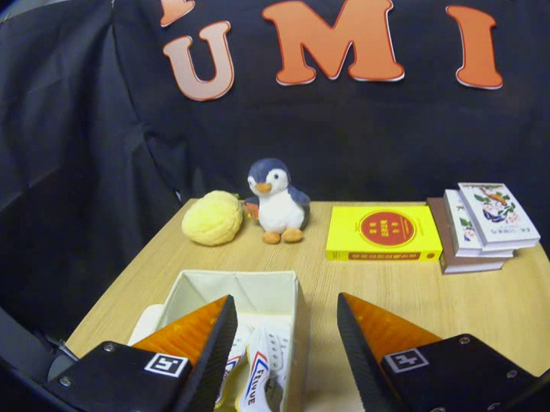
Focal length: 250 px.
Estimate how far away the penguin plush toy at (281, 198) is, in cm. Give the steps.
True span ≈ 12.4 cm
Opposite edges: (256, 212), (299, 190)
Apparent span = √((299 − 256)² + (212 − 190)²) = 48 px
Distance = focal length × true span ÷ apparent span = 250 × 12.4 ÷ 48 = 64.6 cm
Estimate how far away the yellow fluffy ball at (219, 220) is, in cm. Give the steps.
True span ≈ 15.4 cm
Opposite edges: (187, 210), (241, 227)
Apparent span = √((241 − 187)² + (227 − 210)²) = 57 px
Distance = focal length × true span ÷ apparent span = 250 × 15.4 ÷ 57 = 67.5 cm
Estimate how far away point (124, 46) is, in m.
0.771
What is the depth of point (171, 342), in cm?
8.4
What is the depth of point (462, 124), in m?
0.553
